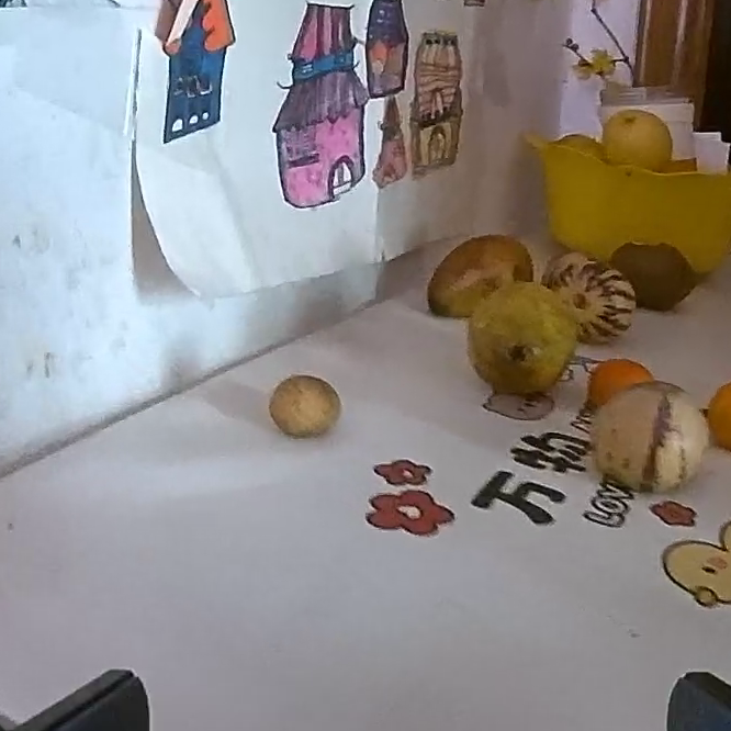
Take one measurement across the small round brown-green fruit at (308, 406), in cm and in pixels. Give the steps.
Actual span ≈ 2.9 cm
Endpoints: (269, 406), (340, 406)
Span in pixels = 340 - 269 = 71 px
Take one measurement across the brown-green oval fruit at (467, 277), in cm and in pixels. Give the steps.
Actual span ≈ 7.1 cm
Endpoints: (428, 301), (524, 245)
Span in pixels = √((524 - 428)² + (301 - 245)²) = 111 px
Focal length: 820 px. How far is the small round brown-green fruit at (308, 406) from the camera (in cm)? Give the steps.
Distance from the camera = focal length · actual span / span in pixels = 820 · 2.9 / 71 = 33.5 cm
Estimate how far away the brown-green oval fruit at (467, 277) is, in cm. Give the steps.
Distance from the camera = focal length · actual span / span in pixels = 820 · 7.1 / 111 = 52.5 cm
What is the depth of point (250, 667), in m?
0.214
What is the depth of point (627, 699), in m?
0.213
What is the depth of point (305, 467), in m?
0.313
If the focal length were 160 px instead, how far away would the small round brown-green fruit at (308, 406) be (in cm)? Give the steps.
Distance from the camera = focal length · actual span / span in pixels = 160 · 2.9 / 71 = 6.5 cm
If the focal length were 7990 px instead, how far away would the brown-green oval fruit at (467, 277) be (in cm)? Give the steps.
Distance from the camera = focal length · actual span / span in pixels = 7990 · 7.1 / 111 = 511.1 cm
